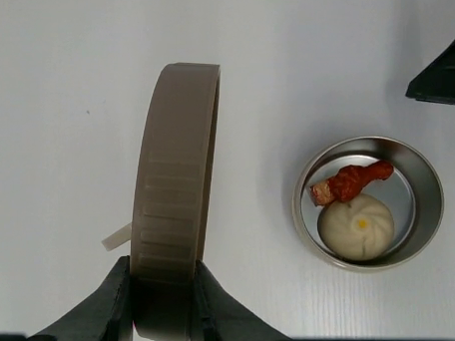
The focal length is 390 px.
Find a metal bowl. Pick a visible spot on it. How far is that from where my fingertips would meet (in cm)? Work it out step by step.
Where the fingertips would meet: at (166, 270), depth ≈ 14.9 cm
Metal bowl: at (412, 191), depth ≈ 34.2 cm
Ahead = object depth - fingertip depth = 34.2 - 14.9 = 19.3 cm
Right of the fingertips ≈ 21.6 cm
Down from the fingertips ≈ -4.4 cm
Straight-line distance = sqrt(ahead^2 + right^2 + down^2) = sqrt(19.3^2 + 21.6^2 + (-4.4)^2) = 29.3 cm
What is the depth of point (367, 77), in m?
0.367
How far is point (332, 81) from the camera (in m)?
0.374
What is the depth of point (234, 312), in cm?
9.3
